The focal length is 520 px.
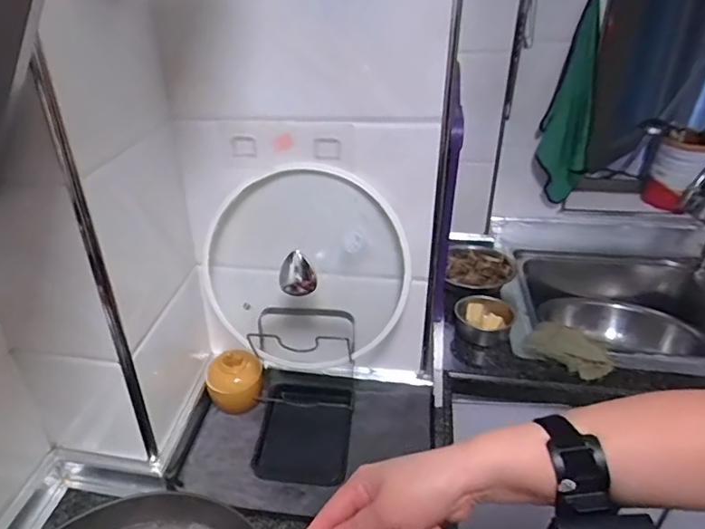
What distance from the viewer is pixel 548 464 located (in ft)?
1.292

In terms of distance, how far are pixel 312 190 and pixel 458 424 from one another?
591mm

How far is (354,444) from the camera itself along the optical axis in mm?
853

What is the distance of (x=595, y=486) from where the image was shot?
38.5cm

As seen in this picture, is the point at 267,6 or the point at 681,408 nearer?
the point at 681,408

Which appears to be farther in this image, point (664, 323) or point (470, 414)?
point (664, 323)

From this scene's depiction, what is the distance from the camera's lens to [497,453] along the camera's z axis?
0.397m

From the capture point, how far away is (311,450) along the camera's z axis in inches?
34.45

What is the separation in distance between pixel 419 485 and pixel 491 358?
0.692 m

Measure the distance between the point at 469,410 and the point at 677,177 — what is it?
852 mm

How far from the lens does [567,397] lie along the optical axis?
0.971m

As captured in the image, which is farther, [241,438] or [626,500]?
[241,438]

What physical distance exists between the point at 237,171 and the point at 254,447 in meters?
0.438

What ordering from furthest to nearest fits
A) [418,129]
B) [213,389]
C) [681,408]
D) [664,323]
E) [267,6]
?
[664,323] > [213,389] > [267,6] > [418,129] > [681,408]

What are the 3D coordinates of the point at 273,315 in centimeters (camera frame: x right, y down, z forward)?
(-12.4, 8.0, 80.5)

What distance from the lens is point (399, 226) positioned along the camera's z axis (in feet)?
2.430

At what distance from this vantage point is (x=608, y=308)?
139.0 centimetres

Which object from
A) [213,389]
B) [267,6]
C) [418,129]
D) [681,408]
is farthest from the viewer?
[213,389]

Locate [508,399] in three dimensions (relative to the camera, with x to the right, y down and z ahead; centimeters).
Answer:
(28.9, 25.3, 100.1)

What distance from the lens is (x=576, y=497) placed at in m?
0.392

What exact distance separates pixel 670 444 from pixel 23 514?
795 millimetres

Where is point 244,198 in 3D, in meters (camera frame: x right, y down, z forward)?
(-0.164, -0.100, 0.776)

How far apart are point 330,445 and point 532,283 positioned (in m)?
0.783
